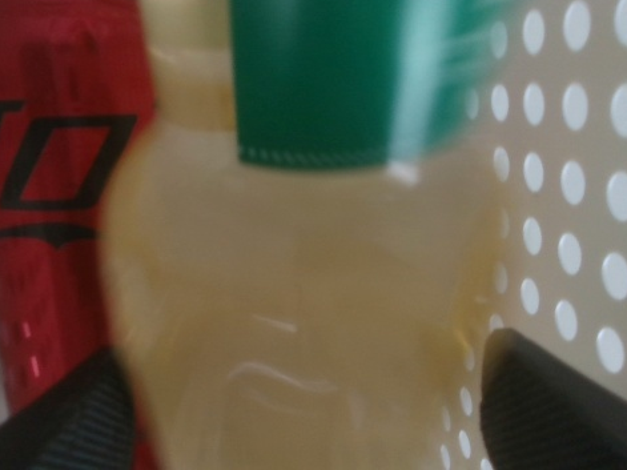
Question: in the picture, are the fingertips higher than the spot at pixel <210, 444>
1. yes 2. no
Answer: 1. yes

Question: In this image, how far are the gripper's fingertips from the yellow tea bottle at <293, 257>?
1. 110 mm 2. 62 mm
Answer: 2. 62 mm

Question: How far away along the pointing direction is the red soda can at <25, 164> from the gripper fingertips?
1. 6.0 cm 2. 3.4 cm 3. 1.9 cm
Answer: 2. 3.4 cm

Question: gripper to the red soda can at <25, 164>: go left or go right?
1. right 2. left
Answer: 2. left

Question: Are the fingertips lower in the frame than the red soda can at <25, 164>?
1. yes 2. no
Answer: 1. yes

